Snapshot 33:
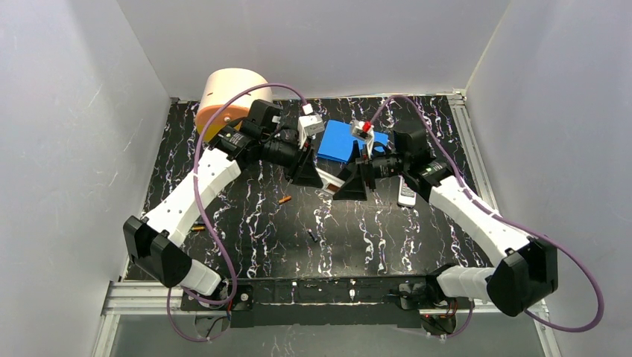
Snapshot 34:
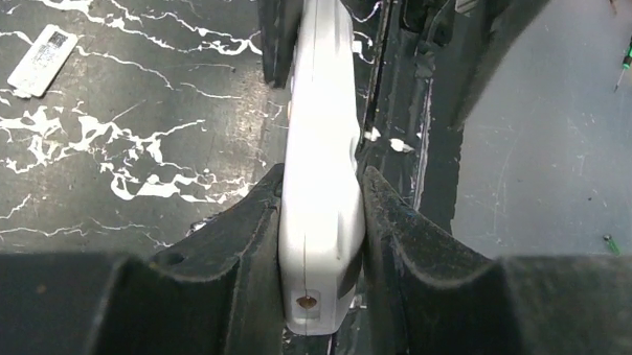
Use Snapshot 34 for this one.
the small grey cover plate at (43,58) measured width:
26 mm
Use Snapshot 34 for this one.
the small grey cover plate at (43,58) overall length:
60 mm
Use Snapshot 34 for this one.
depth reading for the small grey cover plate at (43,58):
340 mm
